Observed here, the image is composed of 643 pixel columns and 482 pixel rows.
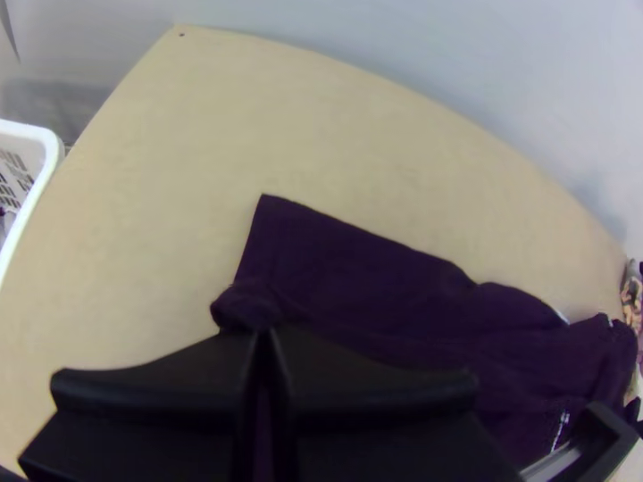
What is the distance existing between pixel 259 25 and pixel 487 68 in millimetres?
307

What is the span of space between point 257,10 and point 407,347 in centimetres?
40.1

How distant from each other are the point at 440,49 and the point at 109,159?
400 mm

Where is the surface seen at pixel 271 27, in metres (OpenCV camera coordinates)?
(-0.049, -0.273, 0.322)

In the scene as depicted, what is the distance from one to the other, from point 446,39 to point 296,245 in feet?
1.066

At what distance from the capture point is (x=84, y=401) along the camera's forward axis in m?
0.033

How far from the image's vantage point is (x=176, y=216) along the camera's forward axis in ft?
0.712

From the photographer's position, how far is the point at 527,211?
35.5 cm

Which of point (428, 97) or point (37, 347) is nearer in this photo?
point (37, 347)

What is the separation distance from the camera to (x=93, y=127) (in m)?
0.223

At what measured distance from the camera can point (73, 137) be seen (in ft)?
1.693

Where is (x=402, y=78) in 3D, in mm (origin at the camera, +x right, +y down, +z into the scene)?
(120, -220, 373)

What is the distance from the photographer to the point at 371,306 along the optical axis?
235mm

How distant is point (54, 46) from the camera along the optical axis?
29.8 cm

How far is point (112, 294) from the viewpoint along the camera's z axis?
182 millimetres

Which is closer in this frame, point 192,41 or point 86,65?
point 192,41

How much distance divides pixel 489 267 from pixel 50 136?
47.7cm

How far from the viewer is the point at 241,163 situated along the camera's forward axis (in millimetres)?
250

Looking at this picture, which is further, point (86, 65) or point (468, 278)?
point (86, 65)

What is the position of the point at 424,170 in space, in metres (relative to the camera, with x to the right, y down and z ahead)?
(0.112, -0.073, 0.311)

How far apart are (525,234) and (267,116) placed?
340mm

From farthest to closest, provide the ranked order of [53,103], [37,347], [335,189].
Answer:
[53,103] > [335,189] > [37,347]

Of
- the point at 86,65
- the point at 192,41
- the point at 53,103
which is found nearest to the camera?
the point at 192,41
